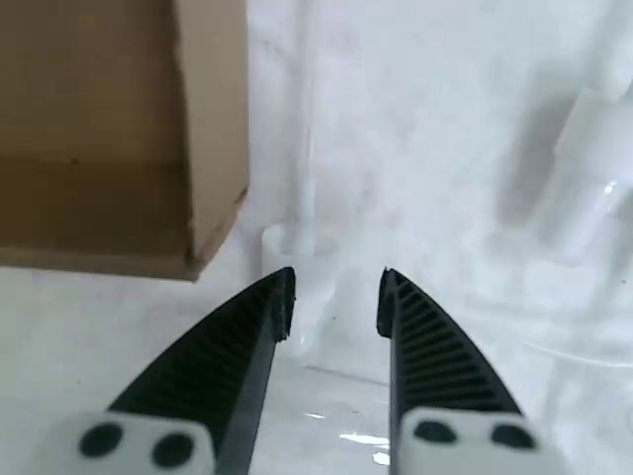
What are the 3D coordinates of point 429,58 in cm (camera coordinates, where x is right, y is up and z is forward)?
(2.7, 4.6, 11.5)

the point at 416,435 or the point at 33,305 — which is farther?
the point at 33,305

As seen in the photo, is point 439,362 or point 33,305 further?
point 33,305

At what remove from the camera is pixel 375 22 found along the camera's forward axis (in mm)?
113

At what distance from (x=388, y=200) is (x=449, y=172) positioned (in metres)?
0.019

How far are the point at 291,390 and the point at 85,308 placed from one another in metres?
0.076

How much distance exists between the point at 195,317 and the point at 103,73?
78 mm

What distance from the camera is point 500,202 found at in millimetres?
128

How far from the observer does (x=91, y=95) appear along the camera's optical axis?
120mm

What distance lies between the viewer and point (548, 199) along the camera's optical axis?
124 millimetres

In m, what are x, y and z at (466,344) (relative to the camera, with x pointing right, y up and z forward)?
(0.032, -0.024, 0.102)

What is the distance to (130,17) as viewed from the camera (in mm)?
112

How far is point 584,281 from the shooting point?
5.41 inches

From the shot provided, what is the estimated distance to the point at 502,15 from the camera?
0.363 ft

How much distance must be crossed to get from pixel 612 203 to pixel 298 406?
0.121 meters

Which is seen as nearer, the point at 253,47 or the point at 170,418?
the point at 170,418

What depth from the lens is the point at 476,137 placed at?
0.400 ft

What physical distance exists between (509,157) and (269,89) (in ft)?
0.224

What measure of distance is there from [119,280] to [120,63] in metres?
0.067

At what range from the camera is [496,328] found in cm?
14.6

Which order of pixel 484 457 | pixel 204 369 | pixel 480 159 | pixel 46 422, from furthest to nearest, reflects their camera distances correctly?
1. pixel 46 422
2. pixel 480 159
3. pixel 204 369
4. pixel 484 457

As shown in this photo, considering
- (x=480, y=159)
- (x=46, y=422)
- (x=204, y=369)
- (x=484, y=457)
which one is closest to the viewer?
(x=484, y=457)

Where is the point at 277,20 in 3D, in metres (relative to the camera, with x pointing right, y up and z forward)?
(-0.012, 0.055, 0.113)
